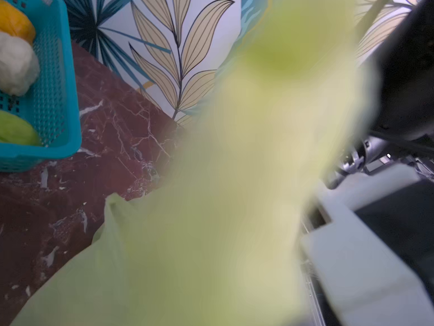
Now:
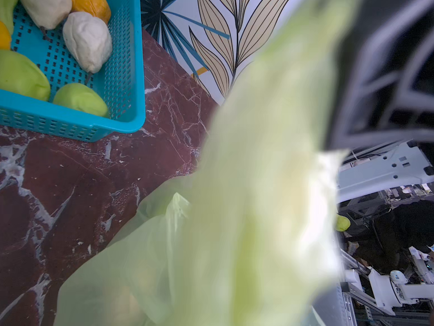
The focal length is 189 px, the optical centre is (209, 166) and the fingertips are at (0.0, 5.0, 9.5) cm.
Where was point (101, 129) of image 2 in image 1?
[29, 158]
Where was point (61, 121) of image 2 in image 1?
out of view
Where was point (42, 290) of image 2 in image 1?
out of view
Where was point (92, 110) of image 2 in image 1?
[17, 137]
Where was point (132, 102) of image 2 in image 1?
[66, 124]
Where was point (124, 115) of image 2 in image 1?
[57, 139]
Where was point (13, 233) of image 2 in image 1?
out of view
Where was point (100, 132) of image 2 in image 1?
[30, 160]
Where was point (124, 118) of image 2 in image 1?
[58, 142]
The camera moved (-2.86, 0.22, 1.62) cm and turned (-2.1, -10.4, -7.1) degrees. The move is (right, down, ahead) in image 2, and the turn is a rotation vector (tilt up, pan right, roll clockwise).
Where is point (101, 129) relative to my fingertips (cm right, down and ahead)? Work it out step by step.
Match in image 1: (29, 158)
Lens distortion: small
Without the rotation = (29, 158) rotated by (2.1, 10.4, 7.1) degrees = (87, 135)
Disparity in x = 87 − 101 = -14 px
Pixels from centre = 87 − 209 = -122 px
Depth = (focal length × move right − pixels from centre × move ahead) / disparity = (189 × (-2.86) − (-122) × 1.62) / (-14) = (-540.54 − (-197.64)) / (-14) = -342.9 / (-14) = 24.5 cm
Right of the camera ≈ -14.1 cm
Down from the camera ≈ -4.4 cm
Offset = (right, down, depth) − fingertips = (-14.1, -4.4, 24.5) − (0.0, 5.0, 9.5) = (-14.1, -9.4, 15.0) cm
If I closed now, would that point be between the fingertips? no
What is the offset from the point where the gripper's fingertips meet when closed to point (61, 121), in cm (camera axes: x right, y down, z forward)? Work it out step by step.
Match in image 1: out of view, so can't triangulate
Depth ≈ 19.4 cm
Right of the camera ≈ -15.3 cm
Down from the camera ≈ -4.3 cm
Offset = (right, down, depth) − fingertips = (-15.3, -4.3, 19.4) − (0.0, 5.0, 9.5) = (-15.3, -9.3, 9.9) cm
If I closed now, would that point be between the fingertips? no
